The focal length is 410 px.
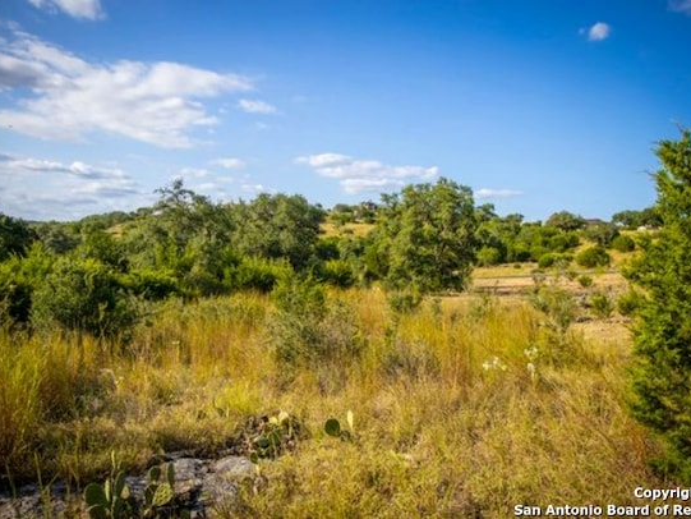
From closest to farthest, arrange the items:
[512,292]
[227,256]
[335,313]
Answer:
[335,313]
[227,256]
[512,292]

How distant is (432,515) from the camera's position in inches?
96.1

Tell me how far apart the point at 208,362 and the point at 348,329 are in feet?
6.38

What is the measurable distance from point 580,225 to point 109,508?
7113 cm

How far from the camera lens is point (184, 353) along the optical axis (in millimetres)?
5904

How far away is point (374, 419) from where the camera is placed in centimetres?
385

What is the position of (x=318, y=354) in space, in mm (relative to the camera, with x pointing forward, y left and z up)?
(5468, 360, -1272)

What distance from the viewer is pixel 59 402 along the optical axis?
4.00 metres

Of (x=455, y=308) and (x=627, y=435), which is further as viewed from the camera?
(x=455, y=308)

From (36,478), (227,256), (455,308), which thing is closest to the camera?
(36,478)

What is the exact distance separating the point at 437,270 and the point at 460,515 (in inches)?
638

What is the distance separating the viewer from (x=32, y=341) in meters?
4.50

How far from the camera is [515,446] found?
3218 millimetres

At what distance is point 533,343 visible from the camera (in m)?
5.57

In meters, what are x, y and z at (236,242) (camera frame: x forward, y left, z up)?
(22.43, 5.97, 0.94)

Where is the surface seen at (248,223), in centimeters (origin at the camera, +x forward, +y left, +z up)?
(3017, 718, 268)

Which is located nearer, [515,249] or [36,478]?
[36,478]

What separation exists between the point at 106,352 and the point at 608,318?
1107cm

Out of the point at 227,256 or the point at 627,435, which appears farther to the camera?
the point at 227,256

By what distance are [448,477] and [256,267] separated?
11.9m

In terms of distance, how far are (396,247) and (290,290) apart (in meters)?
10.7

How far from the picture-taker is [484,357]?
17.5 feet

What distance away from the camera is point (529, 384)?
4.64m
